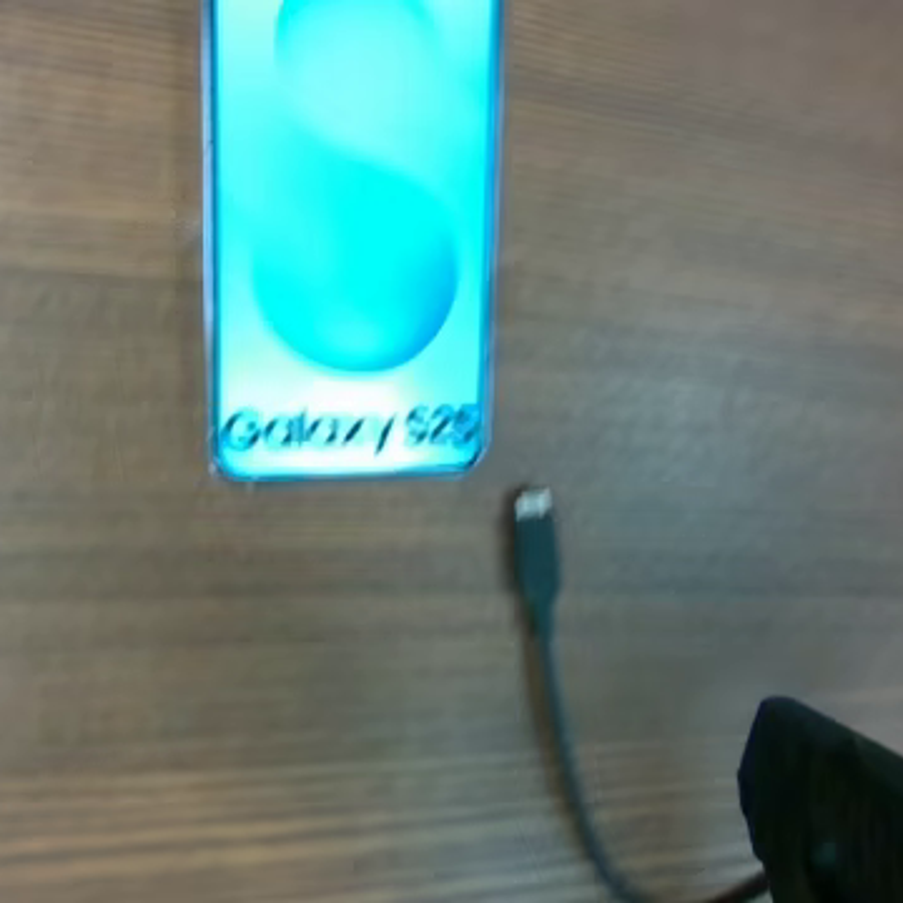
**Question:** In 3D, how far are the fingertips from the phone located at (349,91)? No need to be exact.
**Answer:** 15 centimeters

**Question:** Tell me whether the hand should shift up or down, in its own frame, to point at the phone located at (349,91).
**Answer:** up

